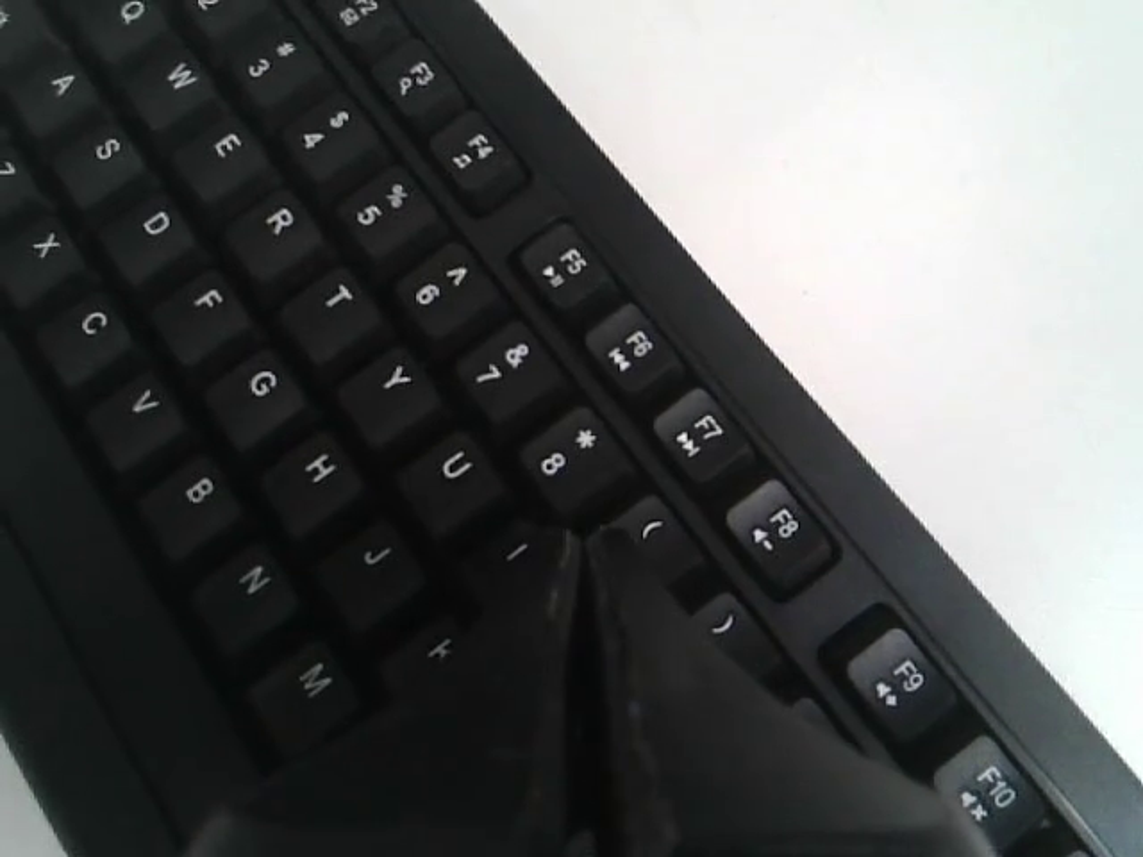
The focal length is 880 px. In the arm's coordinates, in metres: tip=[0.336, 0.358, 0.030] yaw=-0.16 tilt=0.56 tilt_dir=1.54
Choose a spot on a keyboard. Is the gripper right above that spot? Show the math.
Keyboard: pixel (350, 329)
Spot straight below the gripper: (587, 629)
Error right in the picture ≈ -0.041 m
Error up in the picture ≈ 0.049 m
Picture right, in the arm's axes = (cos(yaw), sin(yaw)) = (cos(-0.16), sin(-0.16)) = (0.987, -0.159)
Picture up, in the arm's axes = (-sin(yaw), cos(yaw)) = (0.159, 0.987)
Move = error right * picture right + error up * picture up = -0.041 * (0.987, -0.159) + 0.049 * (0.159, 0.987) = (-0.033, 0.055) m
Goal = tip + move = (0.336, 0.358) + (-0.033, 0.055) = (0.303, 0.413) m
Length of the move = sqrt((-0.033)^2 + 0.055^2) = 0.064 m
Lined up (within 0.02 m)? 0.064 >= 0.02, so no
